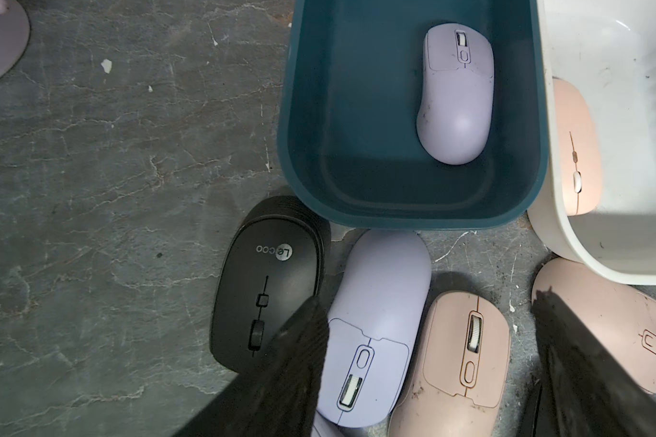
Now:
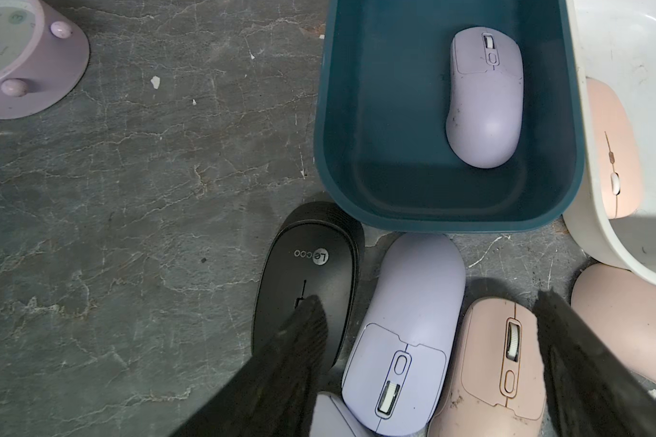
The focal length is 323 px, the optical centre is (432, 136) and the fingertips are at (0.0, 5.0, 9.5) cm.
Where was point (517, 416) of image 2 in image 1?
[475, 405]
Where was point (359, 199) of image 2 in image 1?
[326, 194]
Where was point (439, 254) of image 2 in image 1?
[406, 249]
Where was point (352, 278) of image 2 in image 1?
[317, 273]
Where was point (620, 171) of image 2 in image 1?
[582, 169]
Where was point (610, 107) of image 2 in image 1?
[575, 108]
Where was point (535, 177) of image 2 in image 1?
[502, 174]
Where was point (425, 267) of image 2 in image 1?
[391, 262]
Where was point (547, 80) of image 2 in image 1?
[516, 79]
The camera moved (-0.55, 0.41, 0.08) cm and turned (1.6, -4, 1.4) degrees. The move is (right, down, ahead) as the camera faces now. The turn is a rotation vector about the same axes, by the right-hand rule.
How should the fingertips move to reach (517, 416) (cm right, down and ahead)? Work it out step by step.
In image 1: (475, 405)
Lens distortion: small
Without the rotation = (475, 405) rotated by (-1.6, 4, -1.4) degrees = (507, 423)
Disparity in x = 507 - 517 = -10 px
Pixels from centre = 507 - 432 = 75 px
Depth = (focal length * move right - pixels from centre * move ahead) / disparity = (323 * (-0.55) - 75 * 0.08) / (-10) = (-177.65 - 6) / (-10) = -183.65 / (-10) = 18.4 cm
Right of the camera: about 4.8 cm
Down from the camera: about 15.0 cm
Offset = (right, down, depth) - fingertips = (4.8, 15.0, 18.4) - (0.0, 5.0, 9.5) = (4.8, 10.0, 8.9) cm
Between the fingers? no
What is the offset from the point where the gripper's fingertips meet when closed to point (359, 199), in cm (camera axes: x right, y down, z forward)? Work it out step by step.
In image 1: (326, 194)
Lens distortion: small
Without the rotation = (326, 194) rotated by (-1.6, 4, -1.4) degrees = (351, 204)
Disparity in x = 351 - 359 = -8 px, too small to triangulate
Depth: about 22.9 cm
Right of the camera: about -5.2 cm
Down from the camera: about 4.2 cm
Offset = (right, down, depth) - fingertips = (-5.2, 4.2, 22.9) - (0.0, 5.0, 9.5) = (-5.2, -0.8, 13.4) cm
Between the fingers? no
